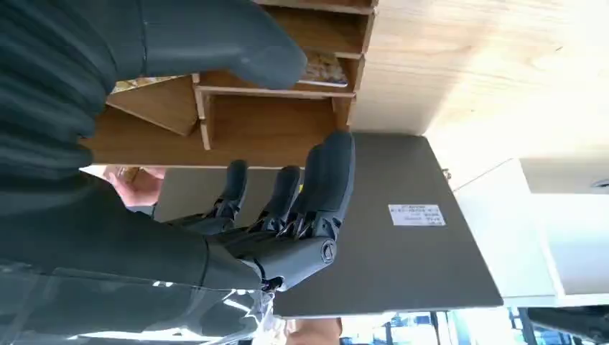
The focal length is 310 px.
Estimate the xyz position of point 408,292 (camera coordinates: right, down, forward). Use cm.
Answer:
(10.6, 12.2, 31.9)

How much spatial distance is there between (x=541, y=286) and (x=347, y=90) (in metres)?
0.538

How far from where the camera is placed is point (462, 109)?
0.438 meters

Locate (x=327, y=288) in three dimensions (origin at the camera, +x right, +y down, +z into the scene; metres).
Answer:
(0.022, 0.114, 0.310)

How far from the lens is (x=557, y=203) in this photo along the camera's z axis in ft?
2.668

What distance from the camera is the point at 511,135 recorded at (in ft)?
1.694

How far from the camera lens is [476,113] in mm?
450

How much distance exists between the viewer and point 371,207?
38.5cm

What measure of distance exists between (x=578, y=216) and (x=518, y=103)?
22.95 inches

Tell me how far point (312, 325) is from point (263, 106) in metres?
0.649

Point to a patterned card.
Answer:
(323, 70)

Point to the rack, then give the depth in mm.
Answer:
[245, 122], 252 mm

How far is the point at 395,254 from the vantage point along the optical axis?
346mm

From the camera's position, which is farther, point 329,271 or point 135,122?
point 329,271

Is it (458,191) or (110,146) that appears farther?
(458,191)

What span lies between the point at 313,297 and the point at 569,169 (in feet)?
2.277

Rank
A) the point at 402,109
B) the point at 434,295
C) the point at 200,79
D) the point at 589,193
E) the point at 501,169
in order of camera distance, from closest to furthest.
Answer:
the point at 200,79 < the point at 434,295 < the point at 402,109 < the point at 501,169 < the point at 589,193

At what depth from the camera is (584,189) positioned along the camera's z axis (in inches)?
31.80

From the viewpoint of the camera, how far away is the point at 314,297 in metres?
0.302
